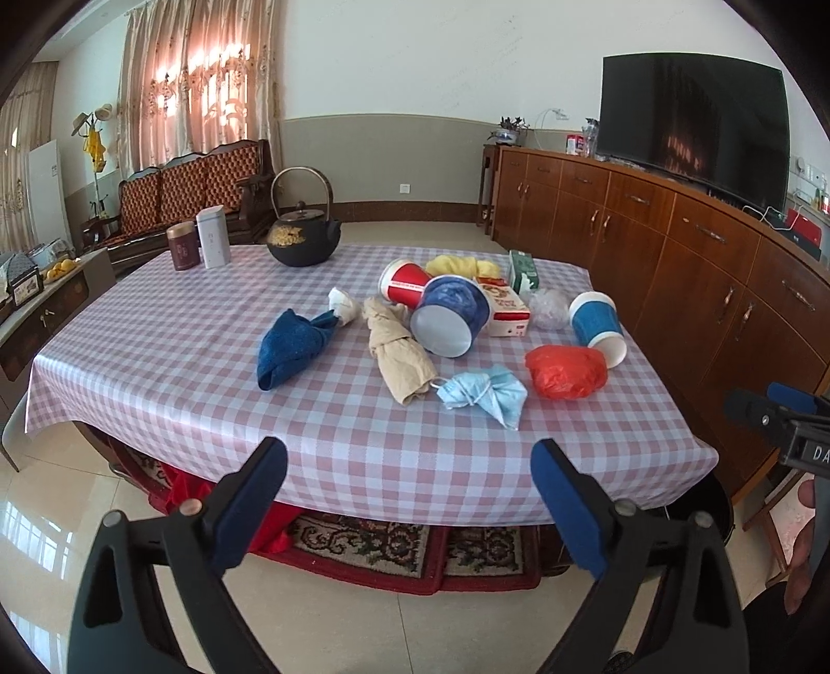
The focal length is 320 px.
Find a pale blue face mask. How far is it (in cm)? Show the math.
Pixel: (494, 389)
Edge pixels: (450, 379), (523, 403)
Apparent span = √((523 - 450)² + (403 - 379)²) = 77 px
True span ≈ 6.9 cm
Distance = focal length × true span / apparent span = 320 × 6.9 / 77 = 28.7 cm
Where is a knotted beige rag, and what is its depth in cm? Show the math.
Pixel: (407, 370)
Edge pixels: (376, 358), (412, 337)
Apparent span = √((412 - 376)² + (358 - 337)²) = 42 px
True span ≈ 4.2 cm
Distance = focal length × true span / apparent span = 320 × 4.2 / 42 = 32.0 cm
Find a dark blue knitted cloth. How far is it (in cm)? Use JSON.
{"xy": [295, 340], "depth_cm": 30.7}
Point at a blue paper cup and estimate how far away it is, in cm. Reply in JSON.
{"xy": [595, 321], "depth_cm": 33.2}
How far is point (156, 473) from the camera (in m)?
0.532
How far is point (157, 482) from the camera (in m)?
0.515
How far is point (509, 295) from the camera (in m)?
0.413
